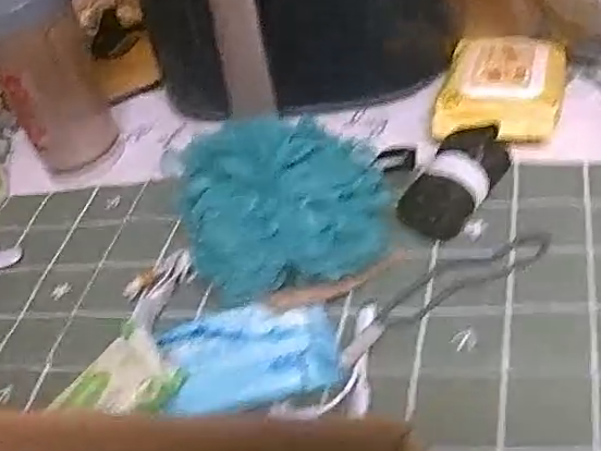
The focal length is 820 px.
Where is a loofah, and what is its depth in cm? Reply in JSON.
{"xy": [281, 202], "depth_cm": 43.2}
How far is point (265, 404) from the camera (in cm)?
44.0
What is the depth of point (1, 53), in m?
0.53
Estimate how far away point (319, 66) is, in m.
0.61
